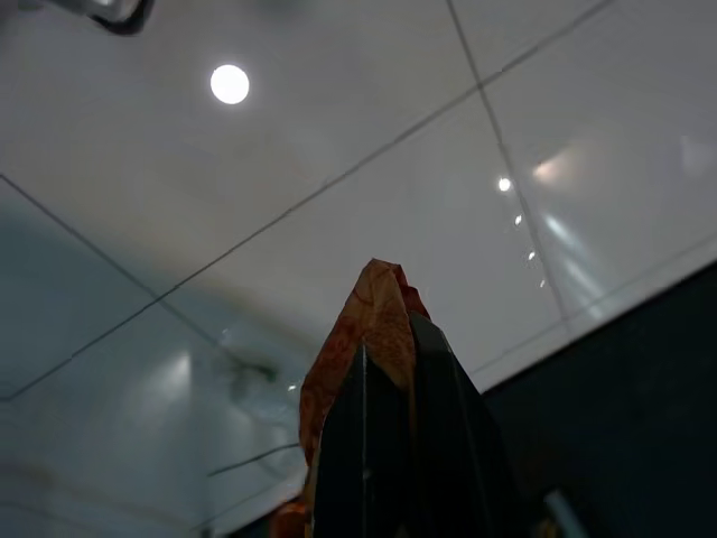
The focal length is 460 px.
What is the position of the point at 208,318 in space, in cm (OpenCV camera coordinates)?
(-30.6, 11.6, 90.1)

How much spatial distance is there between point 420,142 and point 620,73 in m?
0.414

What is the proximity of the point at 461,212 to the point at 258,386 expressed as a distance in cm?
60.9

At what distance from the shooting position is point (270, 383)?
1.050 meters

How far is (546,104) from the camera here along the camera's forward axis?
2.788ft

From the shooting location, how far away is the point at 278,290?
904 mm

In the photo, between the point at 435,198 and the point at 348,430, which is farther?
the point at 435,198

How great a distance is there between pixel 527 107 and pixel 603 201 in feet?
1.099

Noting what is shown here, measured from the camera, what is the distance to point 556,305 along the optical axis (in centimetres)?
120.4

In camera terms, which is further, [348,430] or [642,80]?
[642,80]

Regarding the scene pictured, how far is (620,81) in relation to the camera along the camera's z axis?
86.1cm

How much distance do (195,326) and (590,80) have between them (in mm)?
913

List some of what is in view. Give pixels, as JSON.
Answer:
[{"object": "glossy floor tiles", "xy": [231, 85]}, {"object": "crumpled orange-red wrapper", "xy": [375, 302]}]

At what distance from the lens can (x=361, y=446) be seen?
0.233 feet

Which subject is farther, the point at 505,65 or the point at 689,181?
the point at 689,181

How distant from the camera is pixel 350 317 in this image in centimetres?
13.4

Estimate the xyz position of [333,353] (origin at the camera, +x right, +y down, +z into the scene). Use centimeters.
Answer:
(-0.8, 2.8, 13.7)

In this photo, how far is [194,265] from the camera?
846mm
